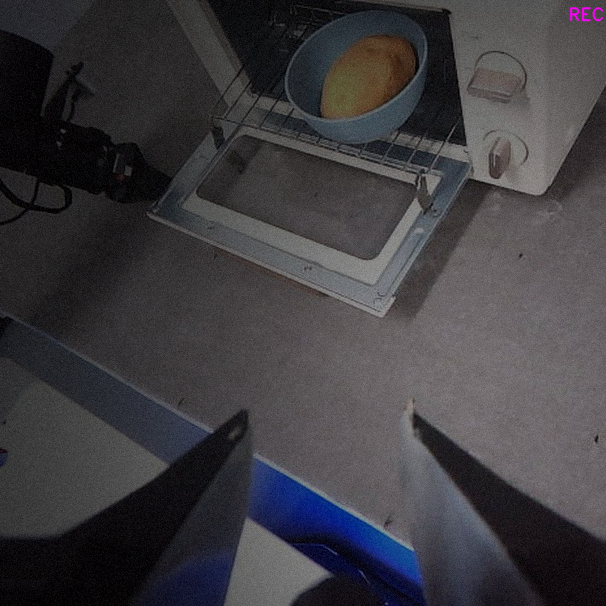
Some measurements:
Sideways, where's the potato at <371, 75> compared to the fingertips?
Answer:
3.6 centimetres right
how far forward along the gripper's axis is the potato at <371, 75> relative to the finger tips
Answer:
38.3 centimetres
